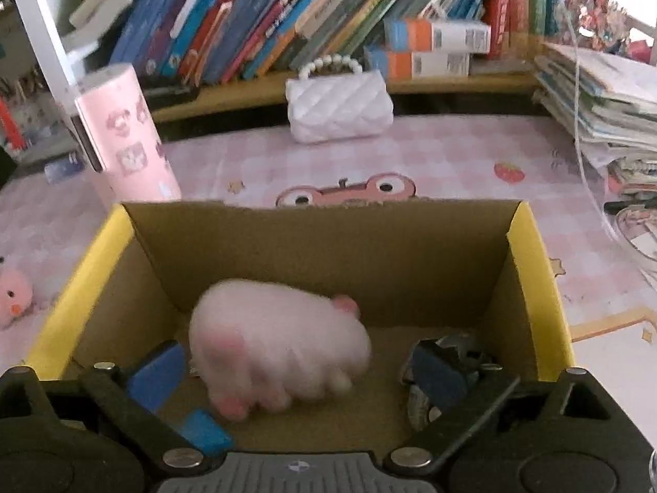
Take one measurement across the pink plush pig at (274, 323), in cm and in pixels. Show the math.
True size ~ 7.3 cm
Edges: (265, 282), (293, 401)
Size in pixels = sqrt((293 - 265)**2 + (401 - 282)**2) = 122 px
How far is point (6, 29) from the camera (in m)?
0.598
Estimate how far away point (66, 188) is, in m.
0.490
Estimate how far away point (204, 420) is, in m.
0.217
